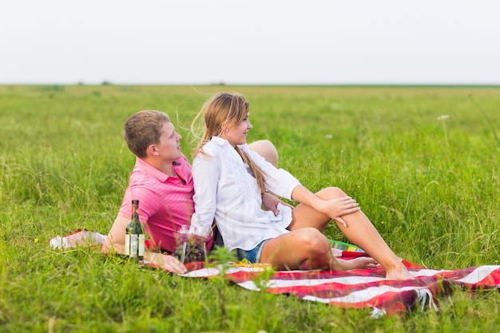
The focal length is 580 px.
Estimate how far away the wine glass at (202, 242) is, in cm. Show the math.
Opposite edges: (200, 228), (196, 260)
Physical size ≈ 22.8 cm
Apparent size = sqrt((200 - 196)^2 + (260 - 228)^2) = 32 px
Distance = focal length * physical size / apparent size = 580 * 22.8 / 32 = 413.2 cm
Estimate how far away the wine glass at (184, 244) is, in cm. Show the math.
Opposite edges: (184, 224), (182, 263)
Physical size ≈ 26.9 cm
Apparent size = sqrt((184 - 182)^2 + (263 - 224)^2) = 39 px
Distance = focal length * physical size / apparent size = 580 * 26.9 / 39 = 400.1 cm
